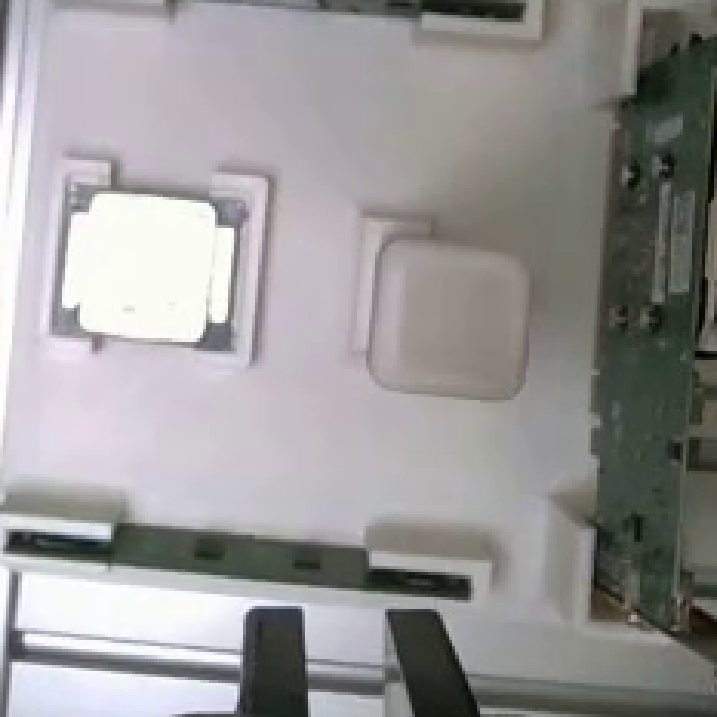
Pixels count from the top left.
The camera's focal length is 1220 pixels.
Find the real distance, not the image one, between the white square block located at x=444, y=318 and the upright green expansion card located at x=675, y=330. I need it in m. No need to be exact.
approx 0.10 metres
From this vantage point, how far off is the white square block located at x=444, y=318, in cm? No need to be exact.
Its depth is about 23 centimetres.
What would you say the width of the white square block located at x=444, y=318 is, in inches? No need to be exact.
Approximately 1 inch.
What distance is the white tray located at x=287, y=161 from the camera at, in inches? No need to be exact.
Estimated at 15 inches.
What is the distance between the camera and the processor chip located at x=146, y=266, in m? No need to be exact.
The camera is 0.36 metres from the processor chip located at x=146, y=266.
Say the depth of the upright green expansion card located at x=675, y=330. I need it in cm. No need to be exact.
That's 30 centimetres.
